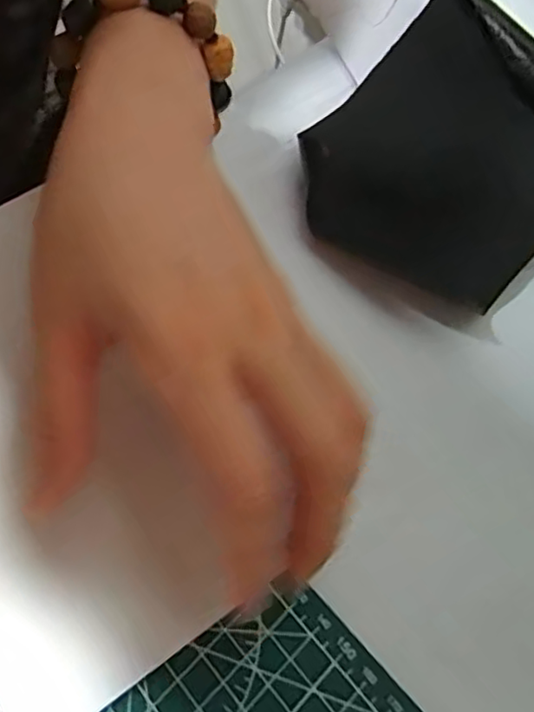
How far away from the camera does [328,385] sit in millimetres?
191

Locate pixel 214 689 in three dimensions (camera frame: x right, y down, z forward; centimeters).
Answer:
(-1.8, 10.2, 21.7)

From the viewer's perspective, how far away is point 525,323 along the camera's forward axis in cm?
28.2

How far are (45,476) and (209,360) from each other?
0.233ft

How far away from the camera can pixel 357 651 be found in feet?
0.747

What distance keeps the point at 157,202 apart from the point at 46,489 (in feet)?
0.317

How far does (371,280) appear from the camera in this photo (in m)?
0.278

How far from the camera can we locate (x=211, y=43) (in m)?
0.237

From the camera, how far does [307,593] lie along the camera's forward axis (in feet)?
0.755

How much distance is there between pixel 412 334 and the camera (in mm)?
275

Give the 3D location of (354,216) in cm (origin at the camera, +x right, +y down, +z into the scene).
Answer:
(4.0, -6.5, 29.2)

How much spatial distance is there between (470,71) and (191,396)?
0.233m

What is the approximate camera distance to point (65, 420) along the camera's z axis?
7.82 inches

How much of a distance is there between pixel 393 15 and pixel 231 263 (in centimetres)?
21.4

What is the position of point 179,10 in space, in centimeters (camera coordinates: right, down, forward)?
(-3.3, -13.3, 22.6)

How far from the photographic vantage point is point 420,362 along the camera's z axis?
272 mm
